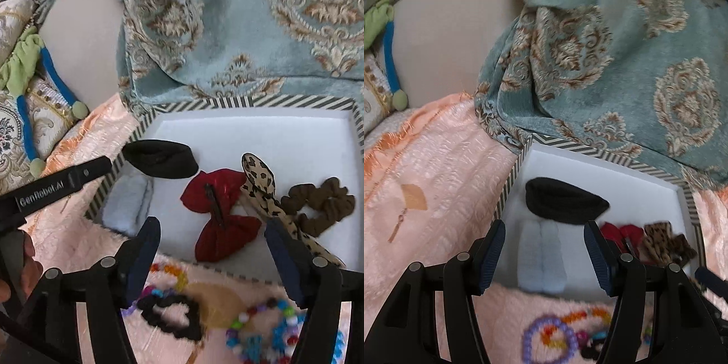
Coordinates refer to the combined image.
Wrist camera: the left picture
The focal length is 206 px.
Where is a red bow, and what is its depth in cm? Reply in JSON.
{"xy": [222, 215], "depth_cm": 19.9}
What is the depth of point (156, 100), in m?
0.411
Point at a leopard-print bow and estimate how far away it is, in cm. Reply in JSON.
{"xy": [261, 182], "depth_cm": 18.4}
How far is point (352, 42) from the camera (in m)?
0.220
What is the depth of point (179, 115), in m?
0.350
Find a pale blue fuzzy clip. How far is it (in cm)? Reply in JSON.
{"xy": [127, 206], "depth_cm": 22.9}
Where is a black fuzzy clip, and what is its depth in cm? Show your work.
Pixel: (160, 159)
Endpoints: (158, 177), (162, 140)
Span in pixels = √((162 - 158)² + (177 - 140)²) = 37 px
True span ≈ 5.0 cm
Depth = focal length · true span / span in pixels = 206 · 5.0 / 37 = 27.8 cm
